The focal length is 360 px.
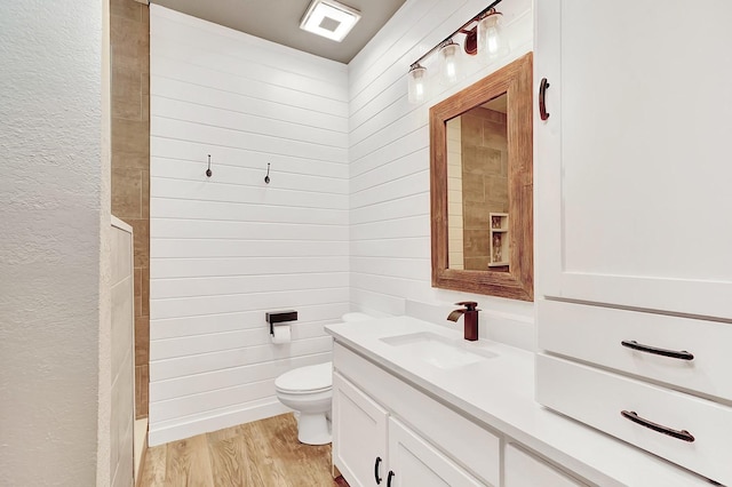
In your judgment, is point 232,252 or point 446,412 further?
point 232,252

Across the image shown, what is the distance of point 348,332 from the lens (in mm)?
1735

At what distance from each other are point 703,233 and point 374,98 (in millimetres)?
2267

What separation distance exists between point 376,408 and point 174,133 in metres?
2.11

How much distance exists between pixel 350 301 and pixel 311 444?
1.08 meters

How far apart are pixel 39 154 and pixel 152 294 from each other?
1826 mm

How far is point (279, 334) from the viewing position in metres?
2.53

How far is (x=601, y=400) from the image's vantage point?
79cm

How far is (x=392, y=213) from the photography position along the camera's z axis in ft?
7.79

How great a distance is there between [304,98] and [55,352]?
2.52 metres

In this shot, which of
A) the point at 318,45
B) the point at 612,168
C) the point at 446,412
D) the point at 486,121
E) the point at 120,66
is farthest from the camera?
the point at 318,45

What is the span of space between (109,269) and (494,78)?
5.39ft

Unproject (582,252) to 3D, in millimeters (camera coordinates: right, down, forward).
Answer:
(517, 20, 848)

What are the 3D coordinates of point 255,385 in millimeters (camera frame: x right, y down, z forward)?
(-798, 1030, 2568)

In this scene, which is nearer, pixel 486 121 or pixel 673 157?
pixel 673 157

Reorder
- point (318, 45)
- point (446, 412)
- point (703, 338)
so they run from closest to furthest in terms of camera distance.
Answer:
point (703, 338) → point (446, 412) → point (318, 45)

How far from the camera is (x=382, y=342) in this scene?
1.60m

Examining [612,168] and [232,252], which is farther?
[232,252]

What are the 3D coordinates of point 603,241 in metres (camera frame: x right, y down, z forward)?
(0.54, 0.00, 0.80)

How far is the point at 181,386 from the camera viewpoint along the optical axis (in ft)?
7.64

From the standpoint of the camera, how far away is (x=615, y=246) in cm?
78

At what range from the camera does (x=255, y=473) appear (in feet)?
6.36

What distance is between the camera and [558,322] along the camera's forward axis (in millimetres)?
900
